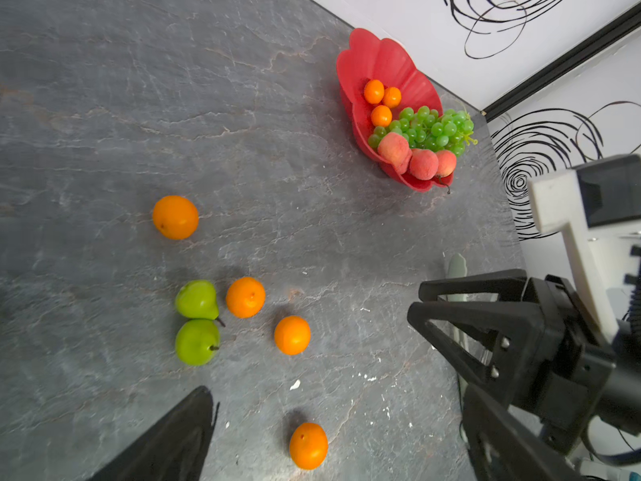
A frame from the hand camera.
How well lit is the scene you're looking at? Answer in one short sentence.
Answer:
The scene is evenly lit and easy to make out.
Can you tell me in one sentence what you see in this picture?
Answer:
I see a grey, marble-patterned surface with loose orange and green fruits, a red bowl of fruit near a white wall with black swirls, and a black robotic gripper on the right.
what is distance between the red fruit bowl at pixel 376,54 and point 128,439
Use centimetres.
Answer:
51.8
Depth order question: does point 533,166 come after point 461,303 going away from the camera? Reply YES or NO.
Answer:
YES.
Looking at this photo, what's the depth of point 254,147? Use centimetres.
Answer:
30.9
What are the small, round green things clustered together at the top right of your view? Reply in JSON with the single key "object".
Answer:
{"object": "grapes"}
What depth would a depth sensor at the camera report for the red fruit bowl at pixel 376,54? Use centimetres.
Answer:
42.7
